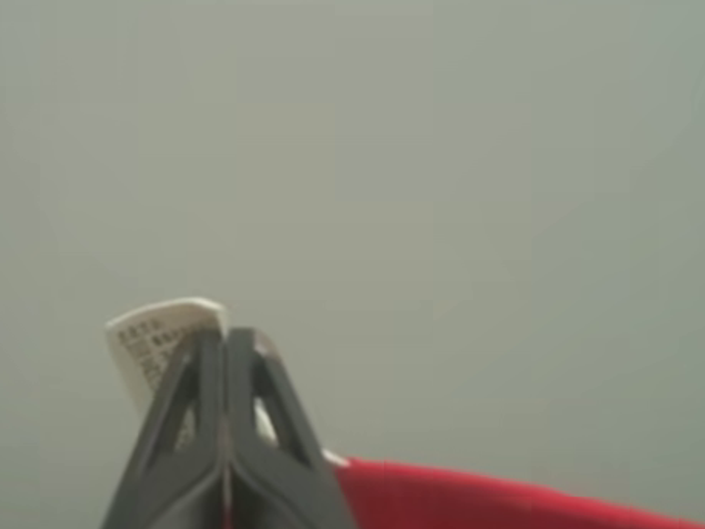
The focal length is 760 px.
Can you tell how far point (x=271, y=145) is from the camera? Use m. 0.575 m
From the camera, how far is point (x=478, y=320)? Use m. 0.641 m
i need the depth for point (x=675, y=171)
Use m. 0.661 m
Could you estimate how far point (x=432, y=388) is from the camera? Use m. 0.641 m
